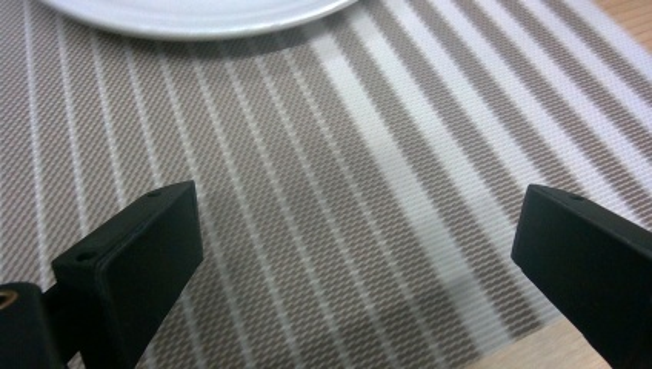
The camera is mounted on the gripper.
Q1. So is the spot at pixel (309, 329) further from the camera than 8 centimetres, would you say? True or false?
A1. true

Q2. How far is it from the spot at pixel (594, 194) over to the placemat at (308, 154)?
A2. I get 10.8 centimetres.

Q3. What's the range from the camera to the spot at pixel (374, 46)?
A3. It's 15.2 centimetres away.

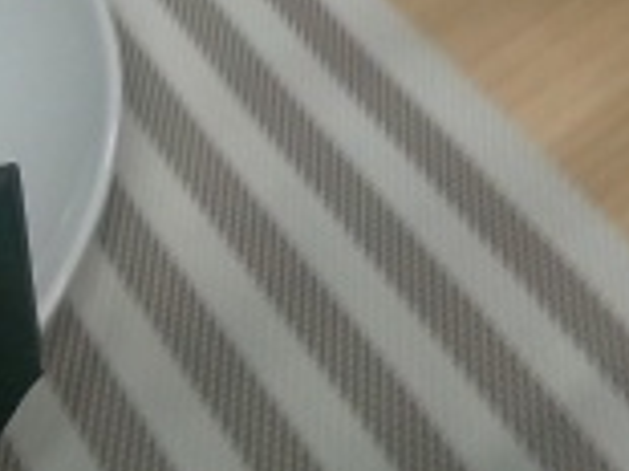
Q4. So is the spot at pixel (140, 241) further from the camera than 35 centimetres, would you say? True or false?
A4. false

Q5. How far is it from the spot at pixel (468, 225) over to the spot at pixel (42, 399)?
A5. I get 9.5 centimetres.

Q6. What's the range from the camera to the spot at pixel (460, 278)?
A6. It's 18.8 centimetres away.

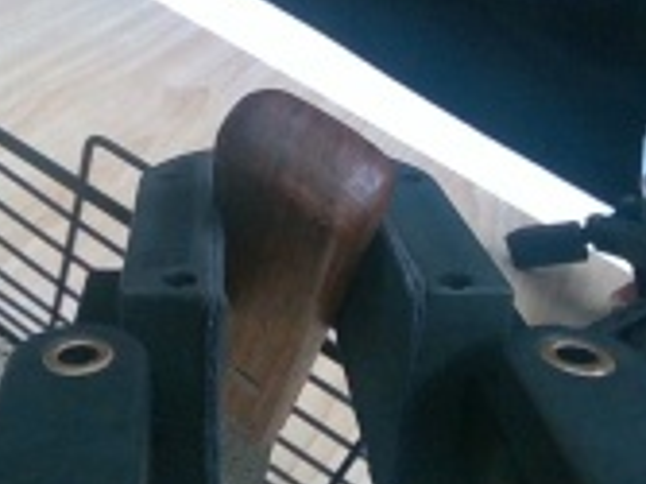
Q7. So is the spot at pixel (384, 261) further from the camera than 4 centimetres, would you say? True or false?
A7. true

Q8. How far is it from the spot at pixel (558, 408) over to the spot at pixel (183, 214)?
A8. I get 4.3 centimetres.

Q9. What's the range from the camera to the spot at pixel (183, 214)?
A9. It's 9.1 centimetres away.

